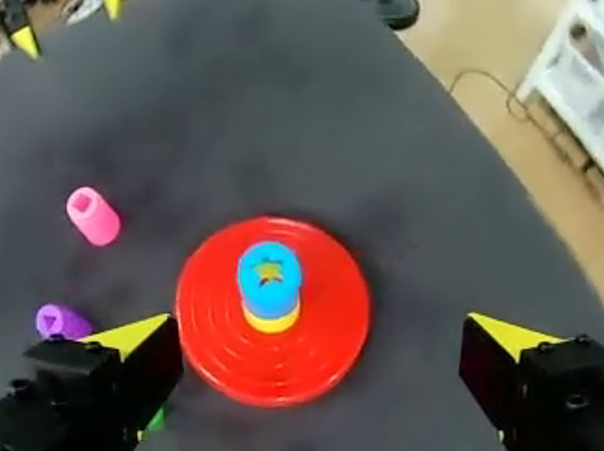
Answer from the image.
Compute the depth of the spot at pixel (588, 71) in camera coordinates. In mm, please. 1107 mm
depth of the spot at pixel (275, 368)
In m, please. 0.310 m
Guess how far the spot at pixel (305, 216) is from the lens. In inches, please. 15.5 in
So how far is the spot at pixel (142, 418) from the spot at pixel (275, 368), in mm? 239 mm
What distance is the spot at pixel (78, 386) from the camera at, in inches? 2.5 in
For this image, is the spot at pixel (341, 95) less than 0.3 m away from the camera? Nope
